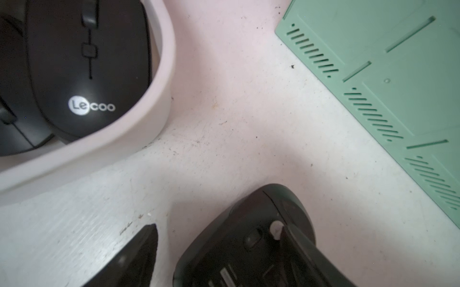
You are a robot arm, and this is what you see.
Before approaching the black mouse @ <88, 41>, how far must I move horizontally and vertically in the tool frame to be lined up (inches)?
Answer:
Move 2.8 in to the left and 3.7 in up.
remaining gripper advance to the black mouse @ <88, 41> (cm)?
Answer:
Something like 3.6 cm.
